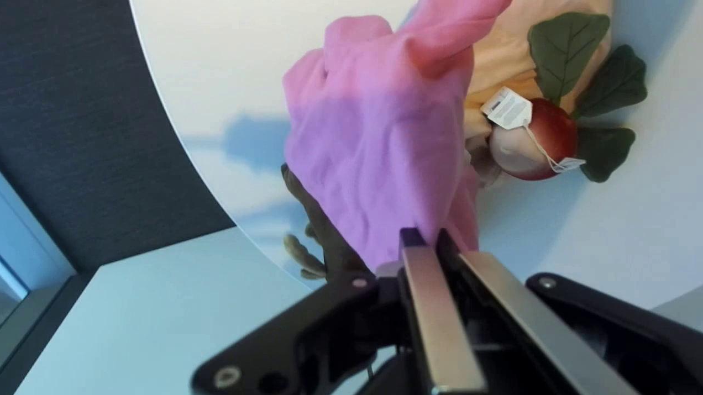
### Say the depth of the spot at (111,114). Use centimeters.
The spot at (111,114) sits about 131.5 cm away.

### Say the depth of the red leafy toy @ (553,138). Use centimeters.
The red leafy toy @ (553,138) sits about 36.6 cm away.

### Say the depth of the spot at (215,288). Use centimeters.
The spot at (215,288) sits about 127.1 cm away.

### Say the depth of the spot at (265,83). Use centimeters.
The spot at (265,83) sits about 38.1 cm away.

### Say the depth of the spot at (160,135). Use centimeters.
The spot at (160,135) sits about 136.3 cm away.

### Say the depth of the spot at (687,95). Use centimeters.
The spot at (687,95) sits about 44.2 cm away.

